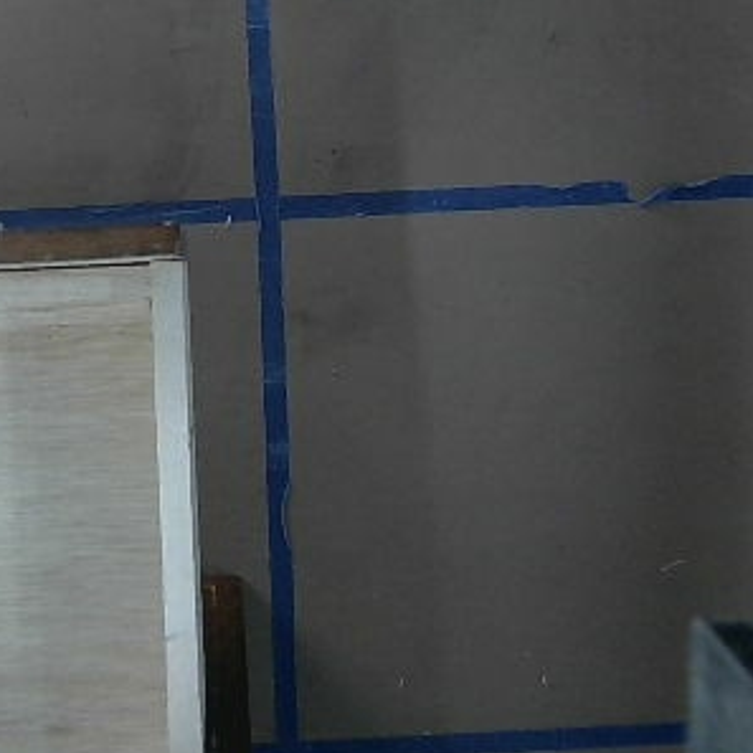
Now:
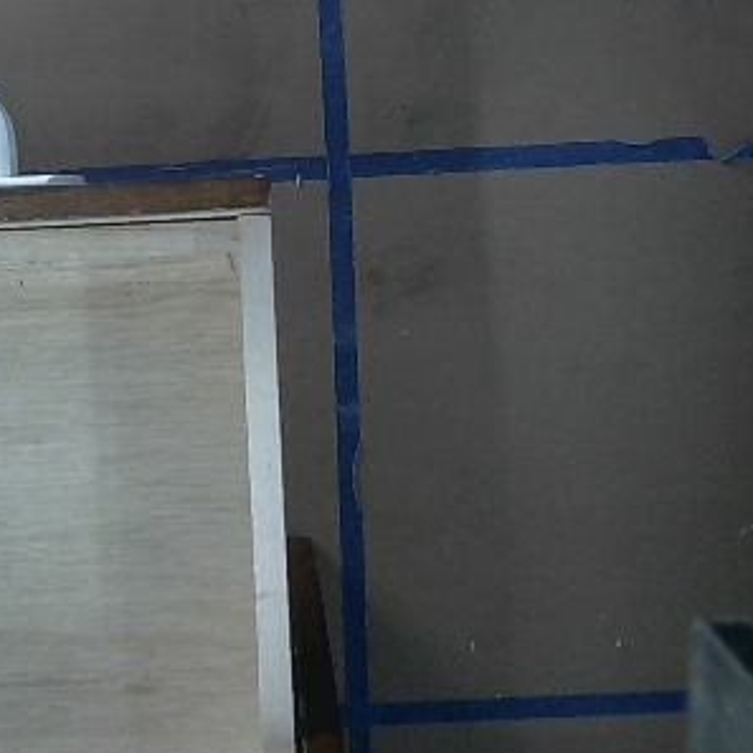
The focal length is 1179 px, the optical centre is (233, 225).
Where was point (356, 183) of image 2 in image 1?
[285, 225]
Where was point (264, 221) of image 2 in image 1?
[177, 267]
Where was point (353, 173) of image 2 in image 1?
[282, 215]
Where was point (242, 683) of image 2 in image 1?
[159, 723]
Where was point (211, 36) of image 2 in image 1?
[143, 81]
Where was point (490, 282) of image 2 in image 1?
[416, 323]
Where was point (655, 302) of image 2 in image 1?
[577, 343]
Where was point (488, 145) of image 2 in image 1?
[413, 189]
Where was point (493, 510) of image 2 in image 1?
[420, 548]
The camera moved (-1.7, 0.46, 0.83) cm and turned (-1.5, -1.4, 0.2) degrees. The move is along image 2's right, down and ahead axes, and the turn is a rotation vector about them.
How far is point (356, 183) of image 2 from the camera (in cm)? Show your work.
In image 1: (285, 225)
Lens distortion: small
Corrected for the turn = (285, 225) rotated by (1.5, 1.4, -0.2) degrees = (314, 194)
Disparity in x = 314 - 356 = -42 px
Pixels from centre = 314 - 233 = 81 px
Depth = (focal length * move right - pixels from centre * move ahead) / disparity = (1179 * (-1.7) - 81 * 0.83) / (-42) = (-2004.3 - 67.23) / (-42) = -2071.53 / (-42) = 49.3 cm
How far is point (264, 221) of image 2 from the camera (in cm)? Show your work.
In image 1: (177, 267)
Lens distortion: small
Corrected for the turn = (177, 267) rotated by (1.5, 1.4, -0.2) degrees = (206, 236)
Disparity in x = 206 - 264 = -58 px
Pixels from centre = 206 - 233 = -27 px
Depth = (focal length * move right - pixels from centre * move ahead) / disparity = (1179 * (-1.7) - (-27) * 0.83) / (-58) = (-2004.3 - (-22.41)) / (-58) = -1981.89 / (-58) = 34.2 cm
